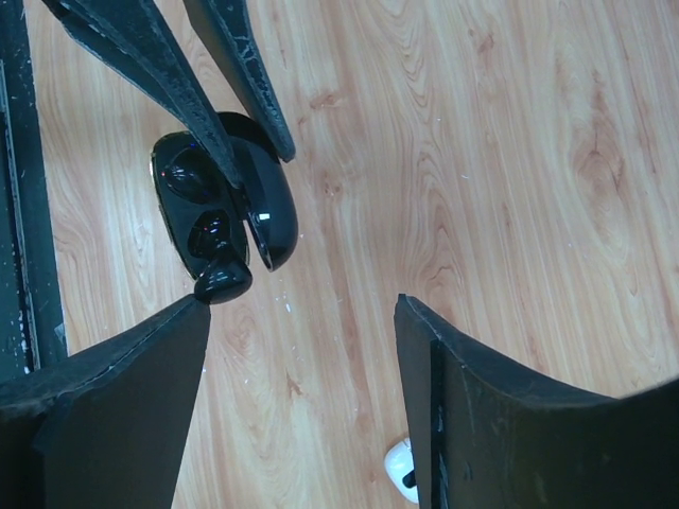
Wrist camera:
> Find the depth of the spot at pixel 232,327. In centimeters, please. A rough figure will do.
~43 cm
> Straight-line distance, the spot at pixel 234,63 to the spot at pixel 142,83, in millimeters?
~42 mm
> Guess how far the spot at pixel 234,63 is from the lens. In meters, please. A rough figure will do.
~0.12 m
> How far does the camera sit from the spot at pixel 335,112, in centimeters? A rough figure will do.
~46 cm
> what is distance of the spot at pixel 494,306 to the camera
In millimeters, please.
~457 mm
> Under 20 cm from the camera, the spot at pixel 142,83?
yes
